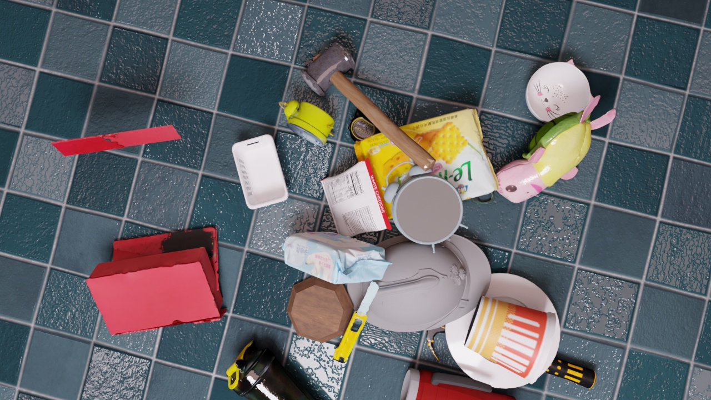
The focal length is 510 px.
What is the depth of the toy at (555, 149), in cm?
91.0
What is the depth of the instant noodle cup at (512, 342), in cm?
87.5
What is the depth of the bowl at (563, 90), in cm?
95.6
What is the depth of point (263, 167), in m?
0.951
